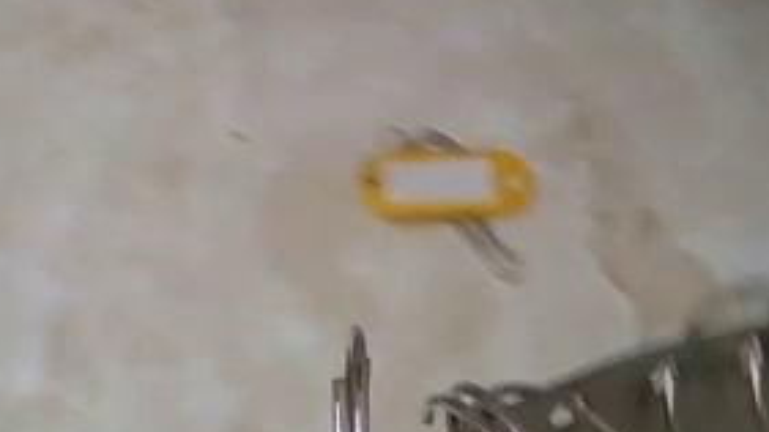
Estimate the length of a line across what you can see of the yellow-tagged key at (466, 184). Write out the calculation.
Physical size ≈ 4.8 cm
Edges: (362, 184), (535, 184)
Apparent size = 535 - 362 = 173 px
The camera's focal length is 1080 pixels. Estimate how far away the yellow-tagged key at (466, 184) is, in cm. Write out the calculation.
Distance = focal length × physical size / apparent size = 1080 × 4.8 / 173 = 30.0 cm
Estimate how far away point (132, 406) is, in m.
0.272
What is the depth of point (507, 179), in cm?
30.3
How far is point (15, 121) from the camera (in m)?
0.332
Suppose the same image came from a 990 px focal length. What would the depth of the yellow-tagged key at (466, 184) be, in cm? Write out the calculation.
Distance = focal length × physical size / apparent size = 990 × 4.8 / 173 = 27.5 cm
